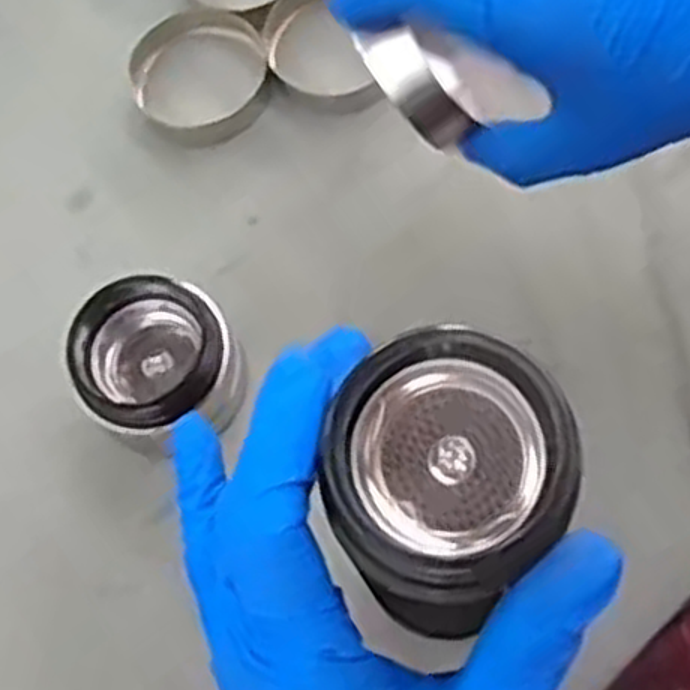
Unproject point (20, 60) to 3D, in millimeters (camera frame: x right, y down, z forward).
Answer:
(-159, -140, 532)

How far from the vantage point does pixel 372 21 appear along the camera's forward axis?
356 millimetres

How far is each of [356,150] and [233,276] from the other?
8.2cm

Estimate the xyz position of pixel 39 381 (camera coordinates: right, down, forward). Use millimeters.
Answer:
(-131, 15, 477)

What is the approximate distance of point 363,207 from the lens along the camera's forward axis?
19.19 inches

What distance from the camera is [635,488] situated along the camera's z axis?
43.9 cm

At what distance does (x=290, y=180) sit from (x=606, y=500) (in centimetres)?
19.9

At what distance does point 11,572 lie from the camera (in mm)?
453

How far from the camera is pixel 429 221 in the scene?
47.6cm

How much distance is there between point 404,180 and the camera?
0.49m

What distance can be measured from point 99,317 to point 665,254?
240mm

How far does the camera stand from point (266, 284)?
478mm

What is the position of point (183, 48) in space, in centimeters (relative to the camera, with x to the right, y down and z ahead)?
(-7.6, -14.2, 51.4)

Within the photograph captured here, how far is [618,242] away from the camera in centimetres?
46.9

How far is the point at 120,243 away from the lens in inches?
19.33
